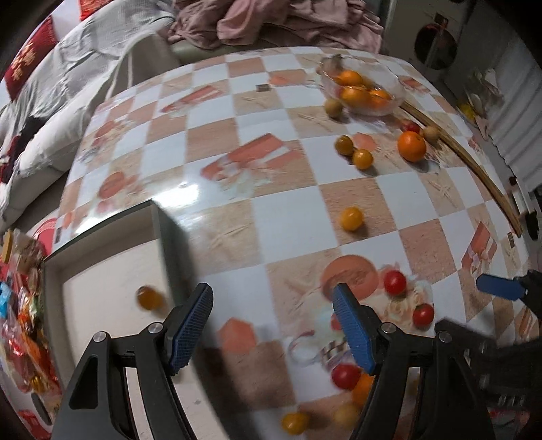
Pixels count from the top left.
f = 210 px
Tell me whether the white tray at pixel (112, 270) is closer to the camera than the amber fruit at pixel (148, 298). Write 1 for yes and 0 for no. 0
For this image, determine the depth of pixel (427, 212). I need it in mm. 183 millimetres
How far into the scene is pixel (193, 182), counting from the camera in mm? 202 millimetres
